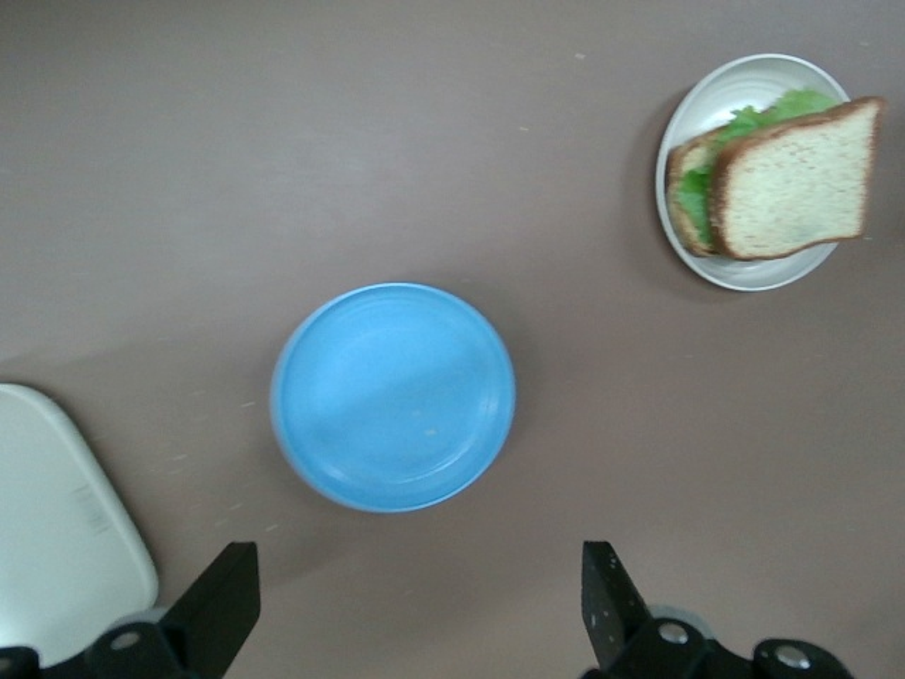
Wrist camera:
> What lateral correction lines the TCP up with the slice seen at (789,183)?
It comes to 27.7 centimetres right.
> What's the range from the camera to the plate seen at (393,388)?
That's 47.5 centimetres.
> Determine if the end effector, advanced 10 centimetres along its pointing direction, would still be short of the slice seen at (789,183). True or false?
True
> how about the slice seen at (789,183), up or down from the gripper's centerline in the gripper cam?
The answer is up.
> Are you pointing at the plate seen at (393,388) closely enough that the miss is under 2.1 centimetres? True or false?
False
